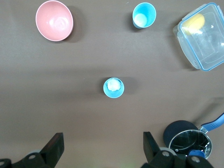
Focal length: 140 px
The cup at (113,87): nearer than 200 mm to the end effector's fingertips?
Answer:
no
